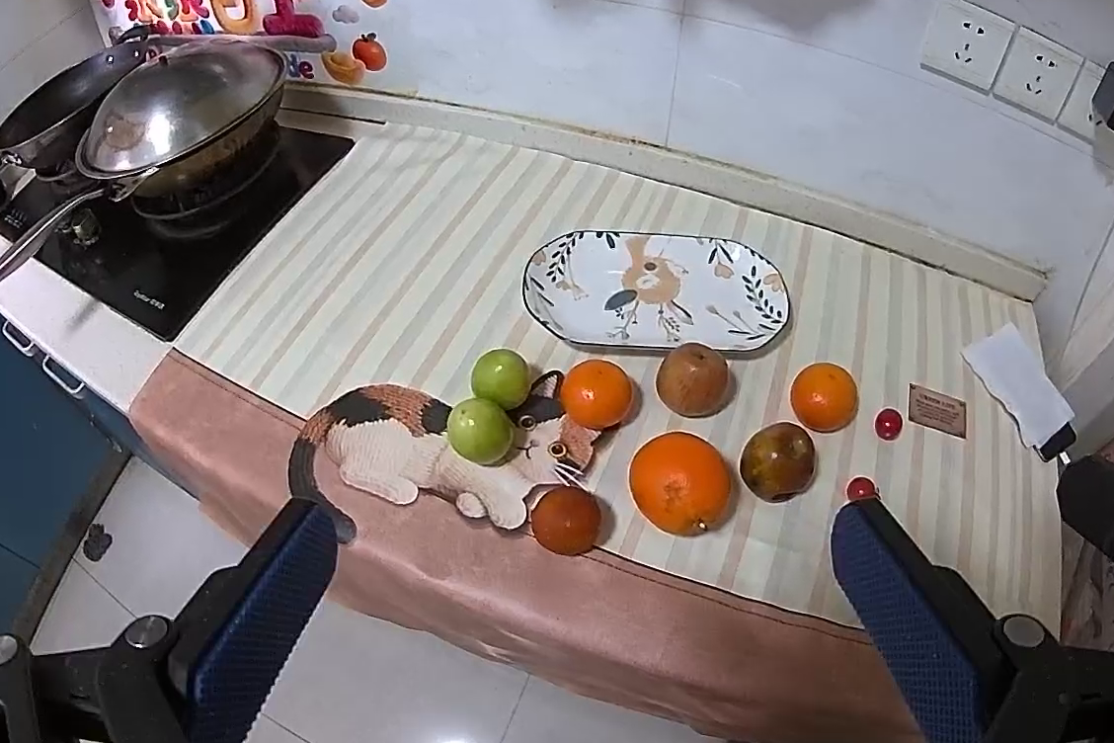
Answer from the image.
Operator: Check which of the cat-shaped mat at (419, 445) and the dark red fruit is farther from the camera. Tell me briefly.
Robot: The cat-shaped mat lies farther out.
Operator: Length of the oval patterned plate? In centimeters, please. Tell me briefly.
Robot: It's about 28.8 cm long.
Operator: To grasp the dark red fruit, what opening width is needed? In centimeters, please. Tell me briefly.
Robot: About 5.8 cm.
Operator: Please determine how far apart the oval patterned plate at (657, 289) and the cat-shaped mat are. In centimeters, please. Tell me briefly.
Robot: 29.4 cm or so.
